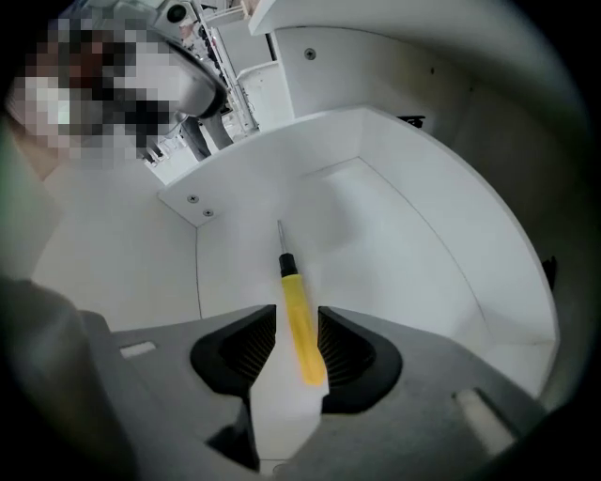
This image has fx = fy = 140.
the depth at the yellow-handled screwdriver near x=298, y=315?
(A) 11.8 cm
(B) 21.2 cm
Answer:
(A) 11.8 cm
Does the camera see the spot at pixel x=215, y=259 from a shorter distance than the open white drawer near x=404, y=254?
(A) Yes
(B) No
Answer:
(B) No
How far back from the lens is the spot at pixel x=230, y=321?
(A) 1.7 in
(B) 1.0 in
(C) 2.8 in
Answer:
(C) 2.8 in
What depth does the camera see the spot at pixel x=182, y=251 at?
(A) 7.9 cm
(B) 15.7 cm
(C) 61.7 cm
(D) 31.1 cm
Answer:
(B) 15.7 cm
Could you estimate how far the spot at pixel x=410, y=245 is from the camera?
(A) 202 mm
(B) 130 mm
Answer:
(B) 130 mm
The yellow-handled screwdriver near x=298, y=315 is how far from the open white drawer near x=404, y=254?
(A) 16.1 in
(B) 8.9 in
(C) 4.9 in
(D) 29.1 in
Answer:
(C) 4.9 in
